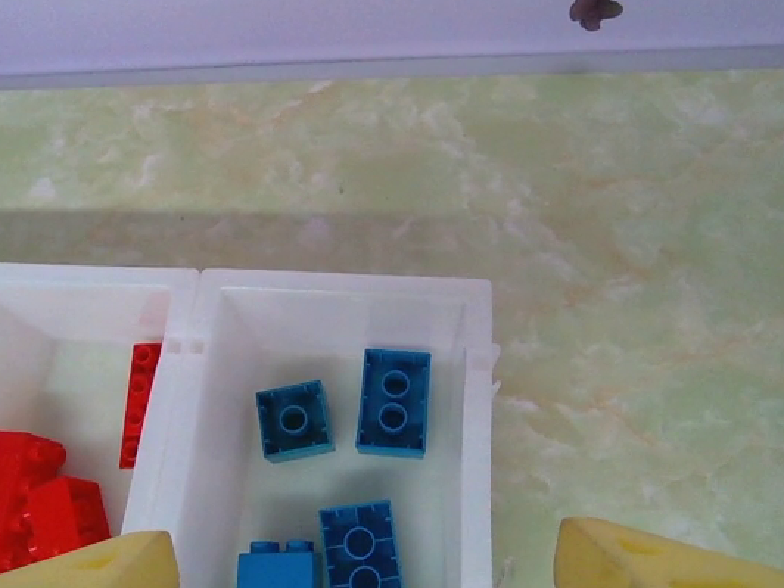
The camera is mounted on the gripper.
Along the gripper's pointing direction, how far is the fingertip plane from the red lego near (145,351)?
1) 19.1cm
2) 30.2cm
1
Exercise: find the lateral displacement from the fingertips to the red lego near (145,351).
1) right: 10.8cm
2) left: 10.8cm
2
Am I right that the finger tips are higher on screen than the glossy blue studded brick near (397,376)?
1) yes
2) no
2
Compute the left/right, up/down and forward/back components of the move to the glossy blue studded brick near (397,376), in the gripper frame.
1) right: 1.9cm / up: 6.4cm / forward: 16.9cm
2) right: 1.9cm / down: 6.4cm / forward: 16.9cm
2
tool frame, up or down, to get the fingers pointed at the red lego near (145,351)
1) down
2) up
1
